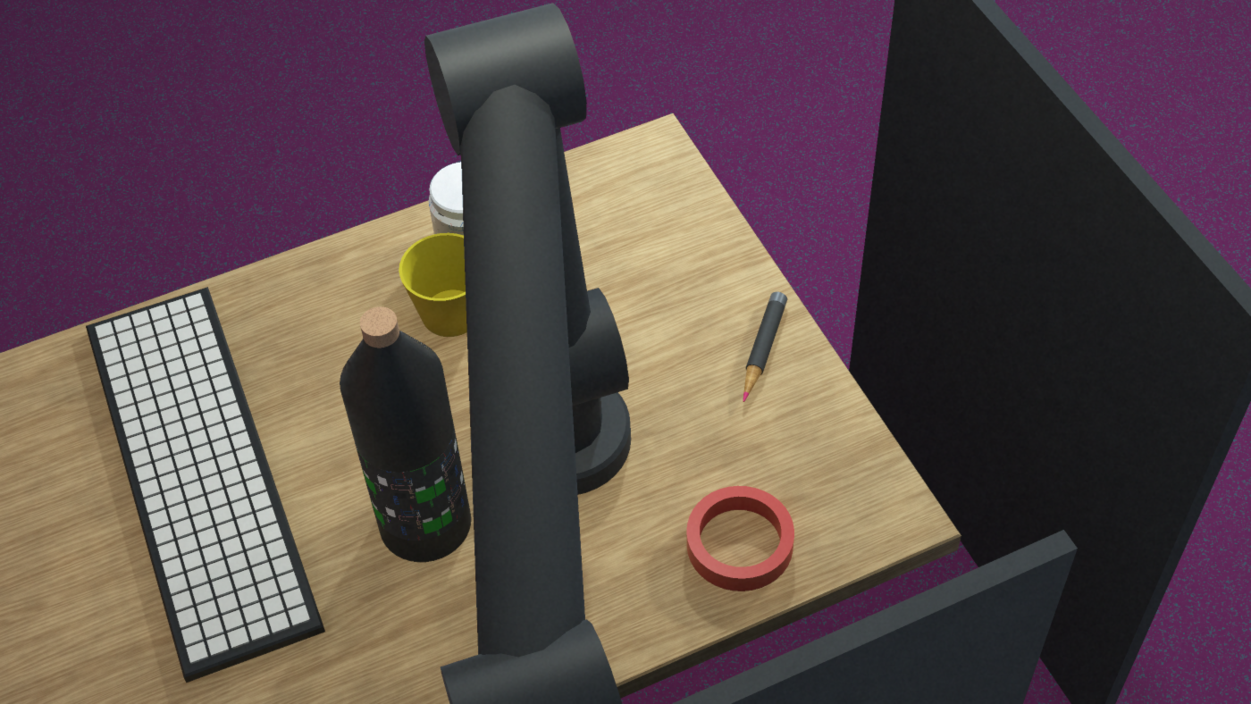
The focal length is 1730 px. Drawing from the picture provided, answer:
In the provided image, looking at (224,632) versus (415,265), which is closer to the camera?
(224,632)

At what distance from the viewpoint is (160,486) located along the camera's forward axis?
1666 mm

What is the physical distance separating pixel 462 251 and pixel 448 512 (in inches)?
12.56

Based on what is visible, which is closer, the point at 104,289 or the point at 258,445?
the point at 258,445

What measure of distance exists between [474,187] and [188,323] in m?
0.56

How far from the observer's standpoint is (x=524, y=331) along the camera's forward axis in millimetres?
1277

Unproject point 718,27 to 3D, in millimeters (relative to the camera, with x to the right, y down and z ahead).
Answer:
(165, -575, 3063)

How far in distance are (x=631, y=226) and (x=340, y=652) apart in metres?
0.57

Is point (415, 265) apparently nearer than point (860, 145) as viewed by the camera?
Yes

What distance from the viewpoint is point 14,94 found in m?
3.01

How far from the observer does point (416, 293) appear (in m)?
1.72

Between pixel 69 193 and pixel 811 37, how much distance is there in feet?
4.24

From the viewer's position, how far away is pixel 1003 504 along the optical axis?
7.337ft

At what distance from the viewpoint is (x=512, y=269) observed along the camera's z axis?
1298 millimetres

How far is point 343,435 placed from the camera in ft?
5.62

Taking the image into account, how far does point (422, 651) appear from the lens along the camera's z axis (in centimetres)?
156.7

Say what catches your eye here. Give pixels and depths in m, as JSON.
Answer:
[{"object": "bottle", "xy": [406, 440], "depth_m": 1.463}, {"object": "marker", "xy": [764, 340], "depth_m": 1.745}]

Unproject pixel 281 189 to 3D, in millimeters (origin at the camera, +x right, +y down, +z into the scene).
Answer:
(-569, -268, 2859)
